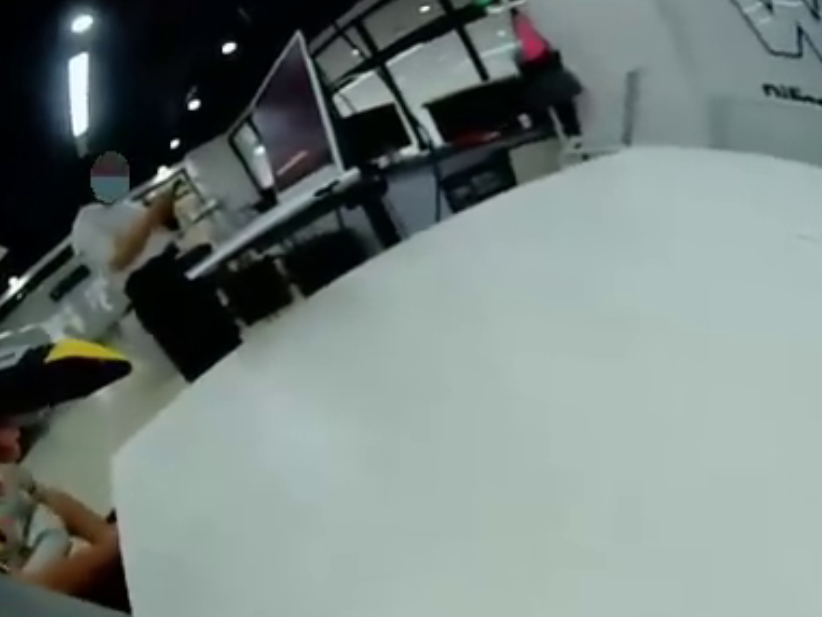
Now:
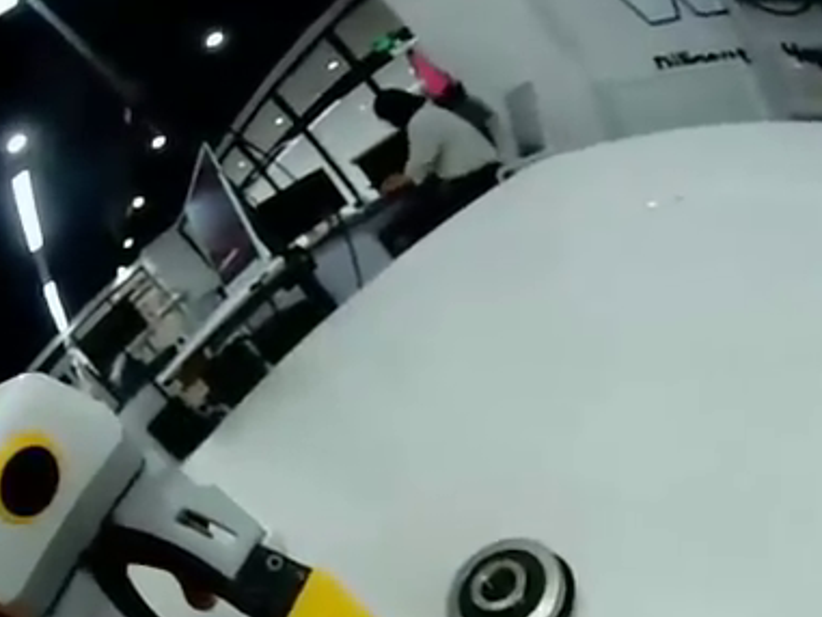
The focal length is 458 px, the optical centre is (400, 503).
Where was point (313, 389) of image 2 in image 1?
[381, 320]
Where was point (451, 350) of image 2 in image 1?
[581, 319]
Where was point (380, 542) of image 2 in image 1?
[504, 563]
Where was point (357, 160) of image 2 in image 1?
[429, 105]
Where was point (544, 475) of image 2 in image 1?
[740, 528]
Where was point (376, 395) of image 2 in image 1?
[477, 348]
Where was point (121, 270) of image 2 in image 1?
[162, 170]
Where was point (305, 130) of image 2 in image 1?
[382, 65]
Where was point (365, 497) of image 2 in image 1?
[475, 485]
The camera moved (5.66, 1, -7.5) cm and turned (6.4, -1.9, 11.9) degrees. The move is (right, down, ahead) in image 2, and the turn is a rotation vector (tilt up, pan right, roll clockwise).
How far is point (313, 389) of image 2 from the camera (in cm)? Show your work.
Same point in image 1: (381, 320)
Lens distortion: too large to triangulate
Depth by eye: about 44.0 cm
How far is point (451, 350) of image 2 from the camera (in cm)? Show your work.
Same point in image 1: (581, 319)
Lens distortion: too large to triangulate
Depth by eye: about 32.8 cm
